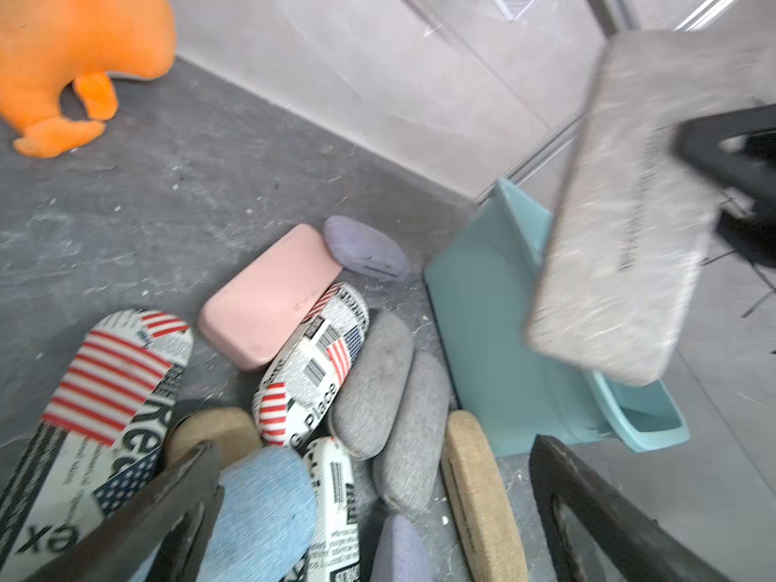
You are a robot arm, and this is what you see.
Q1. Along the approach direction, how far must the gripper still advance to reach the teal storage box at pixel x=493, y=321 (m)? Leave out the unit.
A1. 0.265

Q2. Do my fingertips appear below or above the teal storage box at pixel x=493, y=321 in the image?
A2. below

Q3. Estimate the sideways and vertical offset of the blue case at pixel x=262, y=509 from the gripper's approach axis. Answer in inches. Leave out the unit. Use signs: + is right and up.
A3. [-2.5, -3.7]

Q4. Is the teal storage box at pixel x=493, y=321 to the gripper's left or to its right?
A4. right

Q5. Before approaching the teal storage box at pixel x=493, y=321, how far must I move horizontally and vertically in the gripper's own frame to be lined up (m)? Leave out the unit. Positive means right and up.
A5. [0.139, -0.132]

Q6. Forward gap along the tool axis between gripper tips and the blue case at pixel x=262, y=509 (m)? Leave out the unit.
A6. 0.041

